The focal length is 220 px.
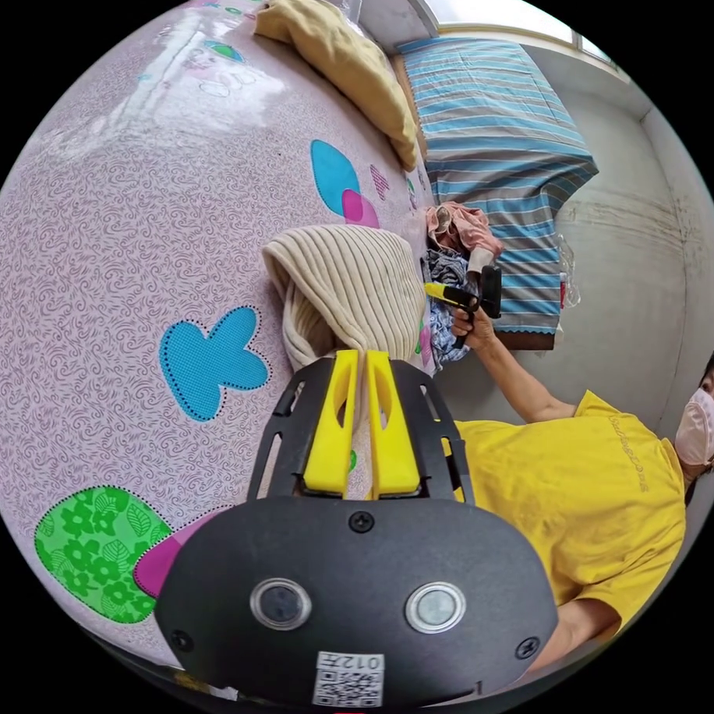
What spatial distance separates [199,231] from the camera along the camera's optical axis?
142 mm

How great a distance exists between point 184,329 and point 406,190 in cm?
85.0

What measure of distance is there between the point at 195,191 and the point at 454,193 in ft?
4.92

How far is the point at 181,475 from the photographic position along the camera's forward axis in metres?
0.13

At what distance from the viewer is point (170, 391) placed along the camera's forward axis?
133 mm

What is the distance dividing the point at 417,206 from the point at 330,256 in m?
0.82

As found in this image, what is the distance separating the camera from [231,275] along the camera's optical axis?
0.18 meters

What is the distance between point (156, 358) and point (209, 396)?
56 millimetres

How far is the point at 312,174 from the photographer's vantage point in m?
0.26

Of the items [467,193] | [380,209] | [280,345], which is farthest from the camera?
[467,193]

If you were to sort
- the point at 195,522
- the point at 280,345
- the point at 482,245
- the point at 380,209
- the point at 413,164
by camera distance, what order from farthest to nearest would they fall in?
the point at 482,245 > the point at 413,164 > the point at 380,209 > the point at 280,345 > the point at 195,522

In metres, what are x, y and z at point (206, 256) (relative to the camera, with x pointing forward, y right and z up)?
(0.152, -0.131, 0.087)

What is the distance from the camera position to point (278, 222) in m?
0.22

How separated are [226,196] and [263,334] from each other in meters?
0.15

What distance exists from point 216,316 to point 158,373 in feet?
0.23

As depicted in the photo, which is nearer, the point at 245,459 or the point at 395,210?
the point at 245,459

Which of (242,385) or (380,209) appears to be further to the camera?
(380,209)

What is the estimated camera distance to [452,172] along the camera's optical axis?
100.2cm

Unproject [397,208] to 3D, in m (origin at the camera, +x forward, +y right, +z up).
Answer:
(0.565, 0.122, 0.445)

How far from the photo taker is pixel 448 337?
89.9cm

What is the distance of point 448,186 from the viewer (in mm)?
1071

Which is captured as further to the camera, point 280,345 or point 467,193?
point 467,193

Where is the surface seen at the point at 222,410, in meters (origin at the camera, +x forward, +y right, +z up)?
(0.173, -0.122, -0.049)
